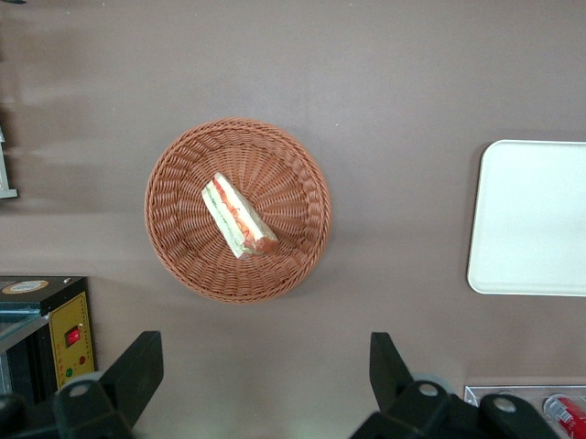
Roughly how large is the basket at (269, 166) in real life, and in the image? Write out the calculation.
Physical span ~ 29.3 cm
Opposite edges: (208, 122), (267, 299)
Span in pixels = sqrt((267 - 208)**2 + (299 - 122)**2) = 187 px
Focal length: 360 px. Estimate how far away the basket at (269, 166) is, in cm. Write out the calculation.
Depth = focal length * physical span / span in pixels = 360 * 29.3 / 187 = 56.4 cm
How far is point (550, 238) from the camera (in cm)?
60.6
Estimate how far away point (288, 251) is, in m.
0.602
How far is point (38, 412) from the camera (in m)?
0.103
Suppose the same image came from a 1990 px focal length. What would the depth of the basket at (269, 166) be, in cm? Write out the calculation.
Depth = focal length * physical span / span in pixels = 1990 * 29.3 / 187 = 311.8 cm
